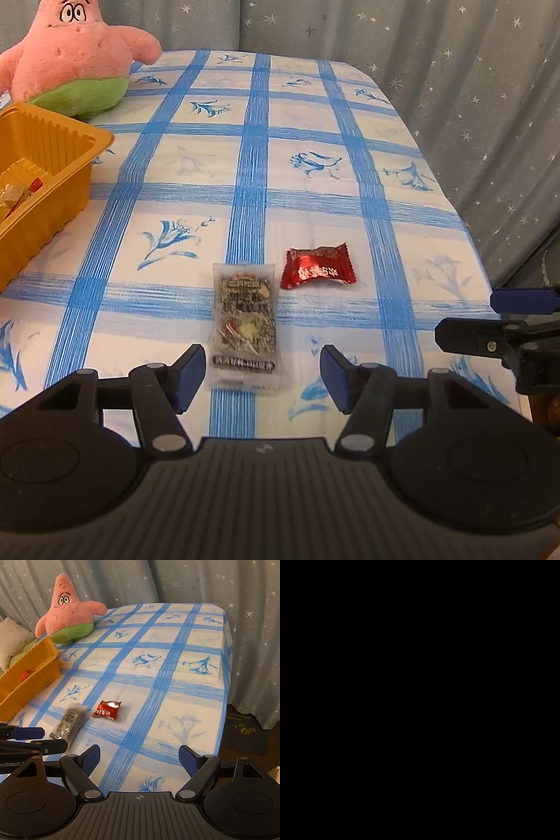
If you measured straight from the yellow ribbed tray at x=14, y=259 to point x=70, y=401 with a ruler, what would you get? Give it in metres. -> 0.194 meters
how far away is the blue-checked tablecloth at x=316, y=129 from the camera in this shot
Give it in metres. -> 0.358 meters
Give the depth of the red foil candy at x=318, y=269 relative to the camera. Give it in metres. -> 0.230 meters
Work out how far point x=365, y=105 is from the red foil candy at x=318, y=269. Give it in metres. -> 0.336 meters
How far does the camera sit from the pink starfish plush at x=70, y=57? Give it in metres. -> 0.232 meters
Is the yellow ribbed tray at x=14, y=259 nearer to the point the photo was taken from than point x=502, y=142? Answer yes or no. -> yes
What's the distance to point x=119, y=273 from the camera position? Give it in metres. -> 0.222 meters
